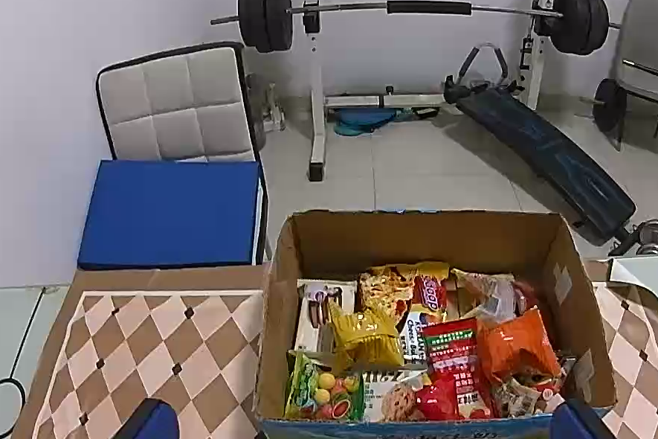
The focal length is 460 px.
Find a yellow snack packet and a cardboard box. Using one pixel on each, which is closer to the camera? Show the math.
Yellow snack packet: pixel (364, 338), depth ≈ 44.4 cm
Cardboard box: pixel (319, 244), depth ≈ 55.2 cm
Depths: 44.4 < 55.2
Answer: yellow snack packet
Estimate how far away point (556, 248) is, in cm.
51.3
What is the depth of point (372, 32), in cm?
191.8
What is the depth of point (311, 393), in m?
0.44
